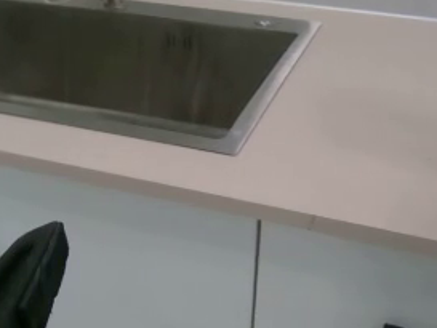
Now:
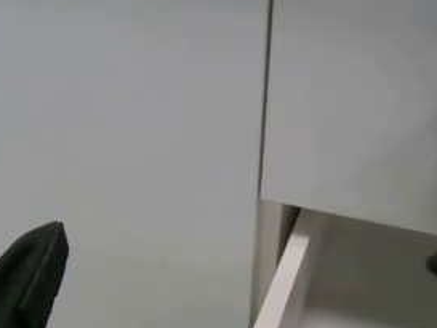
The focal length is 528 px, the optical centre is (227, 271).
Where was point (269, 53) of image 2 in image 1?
[257, 277]
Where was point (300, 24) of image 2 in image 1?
[279, 268]
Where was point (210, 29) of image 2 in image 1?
[215, 261]
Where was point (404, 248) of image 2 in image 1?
out of view
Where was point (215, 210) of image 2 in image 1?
out of view
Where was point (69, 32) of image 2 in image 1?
[110, 248]
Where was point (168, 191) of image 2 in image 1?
out of view
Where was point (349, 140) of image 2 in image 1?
out of view
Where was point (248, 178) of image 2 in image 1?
out of view
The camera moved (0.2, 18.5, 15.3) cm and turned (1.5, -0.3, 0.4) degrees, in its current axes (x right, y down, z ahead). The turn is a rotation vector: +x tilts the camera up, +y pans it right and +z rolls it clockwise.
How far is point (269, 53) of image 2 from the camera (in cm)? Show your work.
Match in image 1: (257, 277)
Lens distortion: small
Without the rotation = (257, 277) rotated by (-1.5, 0.3, -0.4) degrees = (260, 291)
Disparity in y = 291 - 53 = 238 px
Pixels from centre = 291 - 271 = 20 px
Depth = (focal length * move down - pixels from centre * move ahead) / disparity = (528 * 18.5 - 20 * 15.3) / 238 = (9768 - 306) / 238 = 9462 / 238 = 39.8 cm
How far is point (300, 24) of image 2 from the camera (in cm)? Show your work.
Match in image 1: (279, 268)
Lens distortion: small
Without the rotation = (279, 268) rotated by (-1.5, 0.3, -0.4) degrees = (282, 281)
Disparity in y = 281 - 24 = 257 px
Pixels from centre = 281 - 271 = 10 px
Depth = (focal length * move down - pixels from centre * move ahead) / disparity = (528 * 18.5 - 10 * 15.3) / 257 = (9768 - 153) / 257 = 9615 / 257 = 37.4 cm
